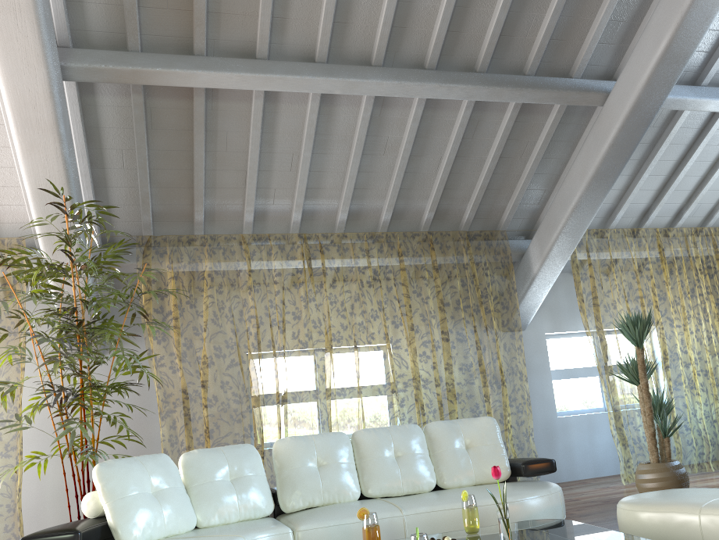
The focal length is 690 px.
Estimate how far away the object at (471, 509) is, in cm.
314.0
